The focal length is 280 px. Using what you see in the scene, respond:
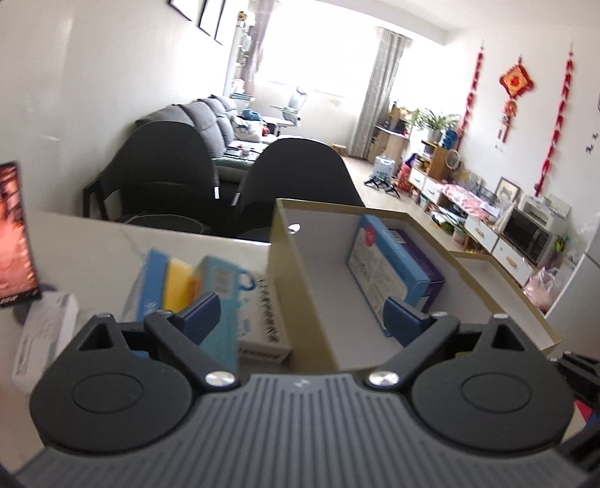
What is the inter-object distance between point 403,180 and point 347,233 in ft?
11.49

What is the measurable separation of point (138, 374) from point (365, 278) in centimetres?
40.1

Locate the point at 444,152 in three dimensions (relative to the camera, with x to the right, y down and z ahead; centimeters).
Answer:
(169.7, -96.6, 290.6)

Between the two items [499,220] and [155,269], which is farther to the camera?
[499,220]

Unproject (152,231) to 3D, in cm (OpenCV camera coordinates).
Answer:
(-27.3, -0.5, 46.2)

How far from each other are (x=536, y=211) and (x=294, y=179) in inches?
71.59

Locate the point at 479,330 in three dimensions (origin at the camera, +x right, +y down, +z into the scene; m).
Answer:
(0.062, 0.034, 0.079)

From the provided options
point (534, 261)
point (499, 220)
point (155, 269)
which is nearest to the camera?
point (155, 269)

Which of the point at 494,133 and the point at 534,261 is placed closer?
the point at 534,261

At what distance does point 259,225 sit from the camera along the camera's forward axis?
1145 mm

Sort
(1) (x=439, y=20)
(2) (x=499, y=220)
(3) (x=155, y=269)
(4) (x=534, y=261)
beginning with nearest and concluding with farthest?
(3) (x=155, y=269)
(4) (x=534, y=261)
(2) (x=499, y=220)
(1) (x=439, y=20)

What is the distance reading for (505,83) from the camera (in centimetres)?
195.9

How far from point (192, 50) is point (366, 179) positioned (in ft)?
8.59

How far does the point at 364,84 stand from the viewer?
4.18m

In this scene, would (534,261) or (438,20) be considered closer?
(534,261)

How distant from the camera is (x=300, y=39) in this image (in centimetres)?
373.1

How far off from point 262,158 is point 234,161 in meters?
0.24

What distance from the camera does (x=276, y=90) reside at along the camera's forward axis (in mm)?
4143

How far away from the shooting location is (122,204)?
1085 millimetres

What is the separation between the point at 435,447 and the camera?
0.131 feet

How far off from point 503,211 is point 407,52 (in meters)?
3.49

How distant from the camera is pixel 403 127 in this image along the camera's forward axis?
4198mm

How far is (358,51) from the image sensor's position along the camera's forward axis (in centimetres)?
388.6
